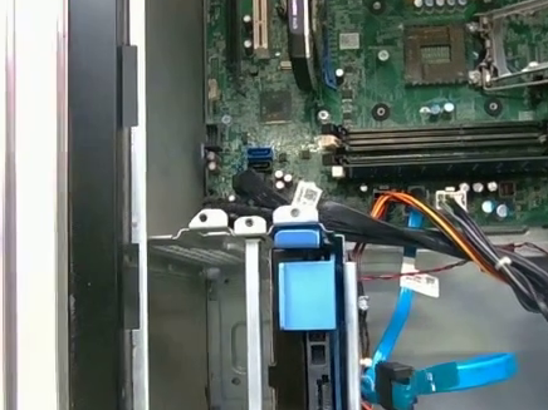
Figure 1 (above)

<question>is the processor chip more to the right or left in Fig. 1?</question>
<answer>right</answer>
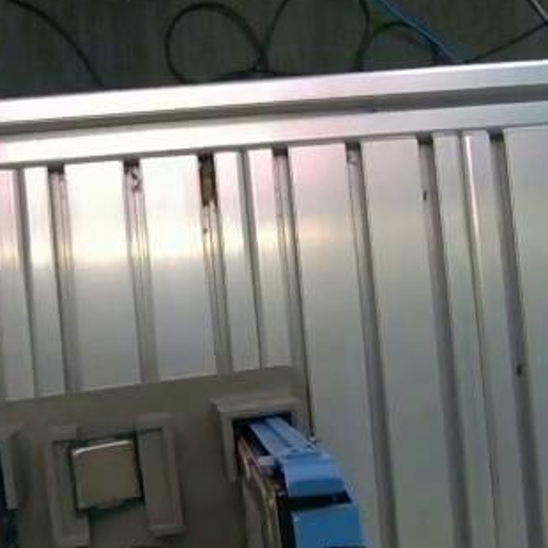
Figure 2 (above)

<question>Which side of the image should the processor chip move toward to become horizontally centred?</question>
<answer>right</answer>
